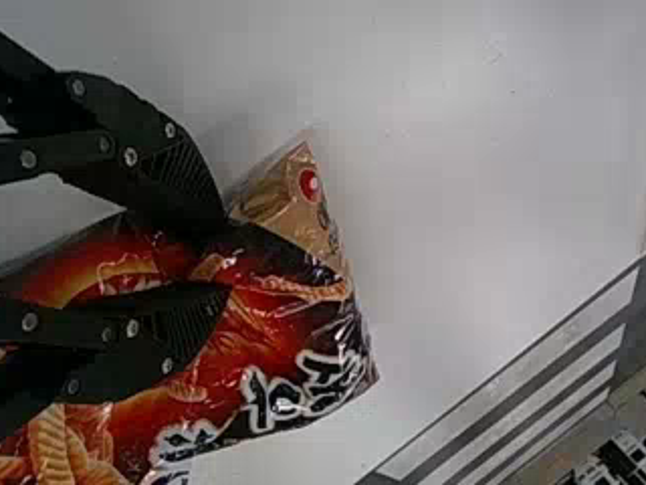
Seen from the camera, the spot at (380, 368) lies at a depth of 38.6 centimeters.
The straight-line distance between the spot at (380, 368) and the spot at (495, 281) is 12.9 centimeters.
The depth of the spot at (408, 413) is 47.6 centimeters.
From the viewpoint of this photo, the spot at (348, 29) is 18.6 centimeters away.
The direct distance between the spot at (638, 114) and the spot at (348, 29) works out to 28.1 centimeters.
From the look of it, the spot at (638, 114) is 32.8 centimeters from the camera.
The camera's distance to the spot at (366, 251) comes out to 28.1 centimeters.
